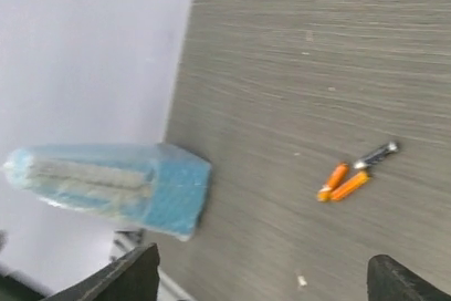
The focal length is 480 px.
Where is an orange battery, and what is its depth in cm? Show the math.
Pixel: (359, 178)
Endpoints: (331, 199), (368, 173)
Size in pixels = sqrt((368 - 331)^2 + (199 - 173)^2) = 45 px
Actual size ≈ 4.2 cm
Distance from the camera = focal length * actual size / size in pixels = 480 * 4.2 / 45 = 44.8 cm
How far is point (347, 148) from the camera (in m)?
0.440
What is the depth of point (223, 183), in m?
0.576
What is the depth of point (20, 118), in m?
0.632
